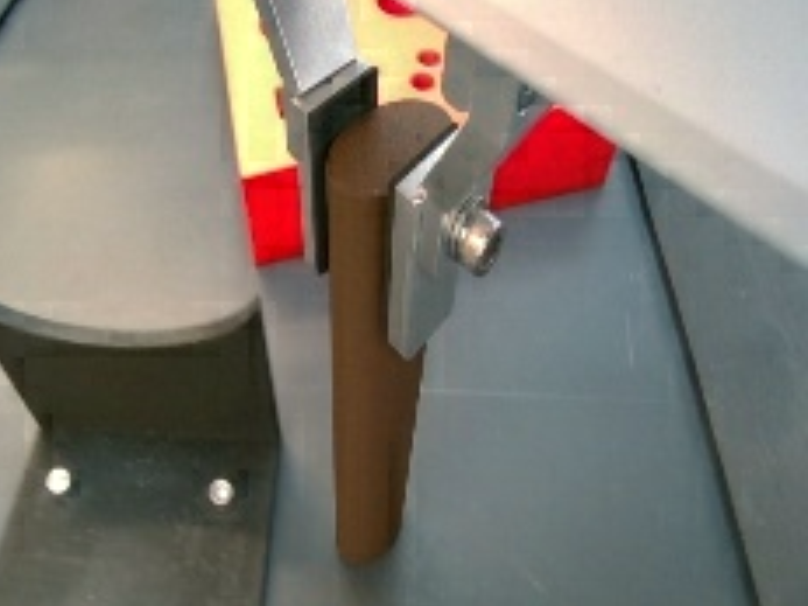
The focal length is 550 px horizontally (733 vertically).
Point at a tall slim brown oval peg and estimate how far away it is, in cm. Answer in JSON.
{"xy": [376, 390], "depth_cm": 17.4}
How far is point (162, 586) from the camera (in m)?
0.229
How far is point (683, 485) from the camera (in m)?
0.255
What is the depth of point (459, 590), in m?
0.235
